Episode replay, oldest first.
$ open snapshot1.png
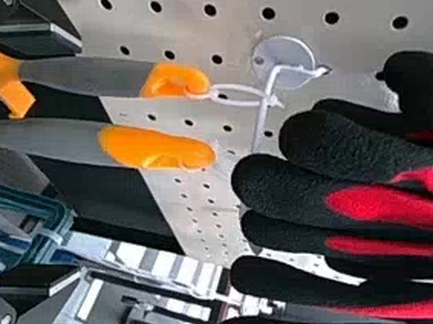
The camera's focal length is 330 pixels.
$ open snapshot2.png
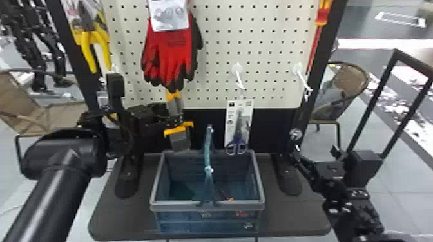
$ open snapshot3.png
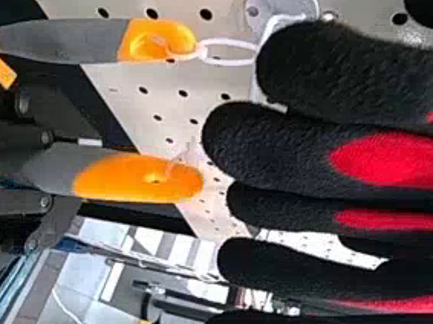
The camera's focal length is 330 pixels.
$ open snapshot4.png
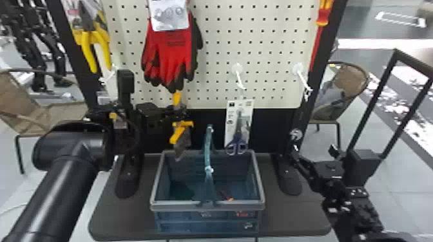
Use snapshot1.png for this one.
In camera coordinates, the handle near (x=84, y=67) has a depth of 17.1cm.
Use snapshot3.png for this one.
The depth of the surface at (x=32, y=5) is 19.8cm.
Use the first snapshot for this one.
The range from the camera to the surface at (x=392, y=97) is 17.0cm.
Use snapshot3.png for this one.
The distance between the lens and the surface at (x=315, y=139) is 5.2cm.
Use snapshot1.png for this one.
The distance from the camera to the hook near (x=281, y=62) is 17.0cm.
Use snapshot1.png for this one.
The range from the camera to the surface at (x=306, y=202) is 8.0cm.
